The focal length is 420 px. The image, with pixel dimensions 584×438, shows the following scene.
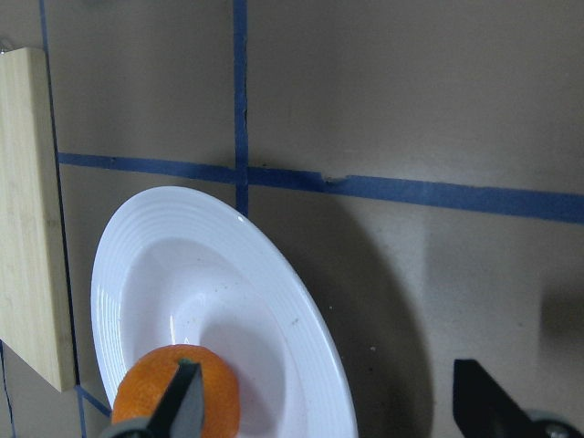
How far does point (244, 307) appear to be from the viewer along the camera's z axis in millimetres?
239

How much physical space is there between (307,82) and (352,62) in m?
0.026

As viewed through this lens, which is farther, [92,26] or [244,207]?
[92,26]

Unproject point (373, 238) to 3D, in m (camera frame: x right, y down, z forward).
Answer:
(0.034, 0.010, 0.190)

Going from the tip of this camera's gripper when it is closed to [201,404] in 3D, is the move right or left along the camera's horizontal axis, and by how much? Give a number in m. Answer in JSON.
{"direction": "left", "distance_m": 0.044}

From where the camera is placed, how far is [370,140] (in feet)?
0.604

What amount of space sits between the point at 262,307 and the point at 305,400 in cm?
5.4

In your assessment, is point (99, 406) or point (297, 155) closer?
point (297, 155)

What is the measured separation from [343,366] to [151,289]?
14.0cm

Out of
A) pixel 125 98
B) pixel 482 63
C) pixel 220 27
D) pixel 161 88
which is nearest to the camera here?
pixel 482 63

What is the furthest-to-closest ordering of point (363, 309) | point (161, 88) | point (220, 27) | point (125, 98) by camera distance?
point (125, 98) > point (161, 88) > point (220, 27) > point (363, 309)

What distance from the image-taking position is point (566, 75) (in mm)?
137

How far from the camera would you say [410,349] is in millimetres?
187

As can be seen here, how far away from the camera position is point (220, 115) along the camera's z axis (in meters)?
0.240

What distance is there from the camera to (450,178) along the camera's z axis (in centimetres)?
16.5

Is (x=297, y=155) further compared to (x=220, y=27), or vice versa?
(x=220, y=27)

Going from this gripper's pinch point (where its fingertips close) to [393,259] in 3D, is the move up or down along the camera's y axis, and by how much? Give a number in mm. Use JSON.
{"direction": "up", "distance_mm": 41}

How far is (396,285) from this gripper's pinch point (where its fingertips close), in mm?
52

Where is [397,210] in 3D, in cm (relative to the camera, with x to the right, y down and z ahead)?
(4.3, -0.2, 18.1)

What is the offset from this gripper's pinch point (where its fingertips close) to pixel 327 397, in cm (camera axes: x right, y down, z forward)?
(0.2, 1.6, 1.8)

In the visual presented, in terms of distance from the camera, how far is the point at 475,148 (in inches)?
6.20

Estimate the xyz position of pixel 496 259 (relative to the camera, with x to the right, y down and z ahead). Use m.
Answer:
(0.075, 0.016, 0.159)

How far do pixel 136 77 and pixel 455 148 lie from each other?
0.221 meters

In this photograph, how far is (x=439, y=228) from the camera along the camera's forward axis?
171 millimetres

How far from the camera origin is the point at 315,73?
19.6 cm

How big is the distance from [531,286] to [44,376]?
0.480m

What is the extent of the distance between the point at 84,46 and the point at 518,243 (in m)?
0.328
